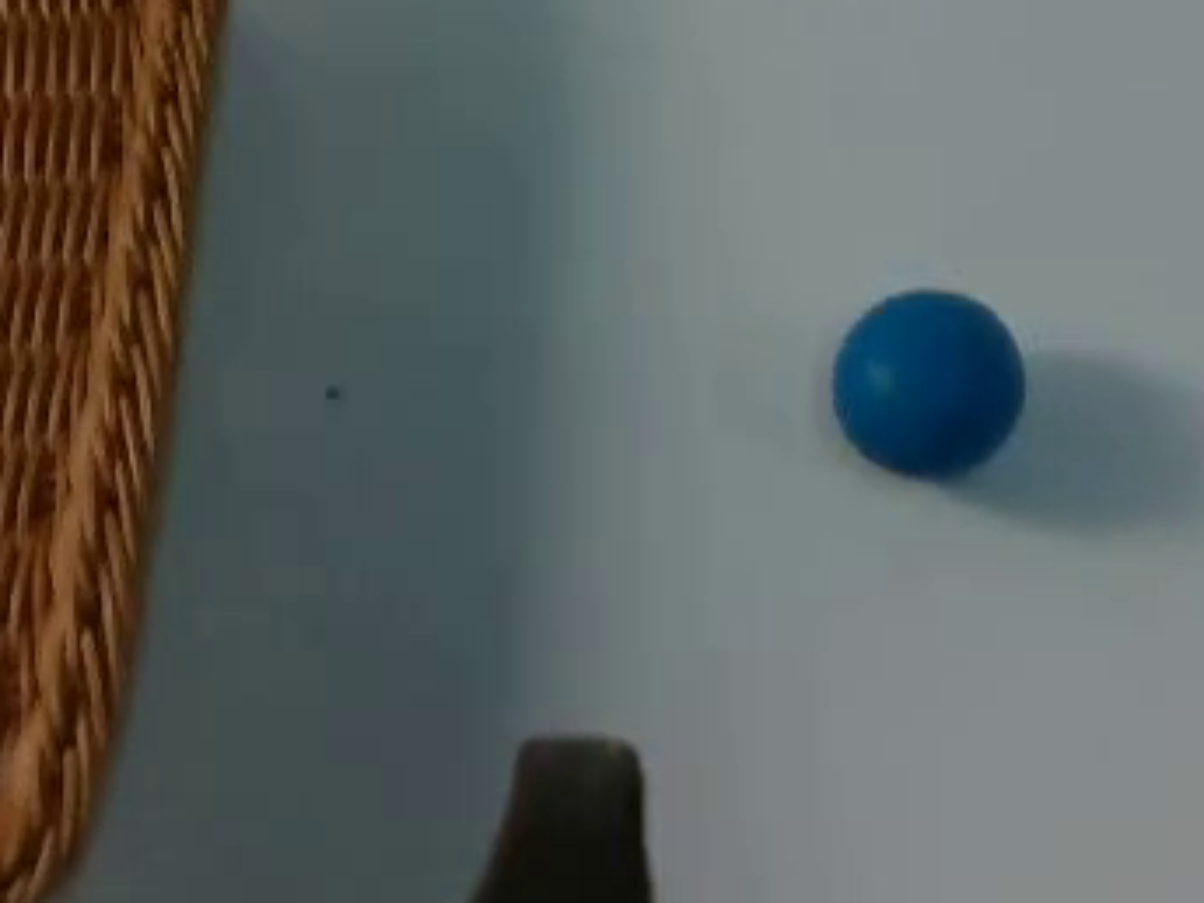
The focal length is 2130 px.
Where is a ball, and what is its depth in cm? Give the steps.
Location: (932, 379)
Endpoints: (831, 386), (1027, 386)
Size in pixels = 1027 − 831 = 196 px
True size ≈ 4.4 cm
Distance from the camera = focal length × true size ÷ size in pixels = 2130 × 4.4 ÷ 196 = 47.8 cm
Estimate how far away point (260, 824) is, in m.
0.48
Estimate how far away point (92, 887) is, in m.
0.48
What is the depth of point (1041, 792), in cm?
47.4
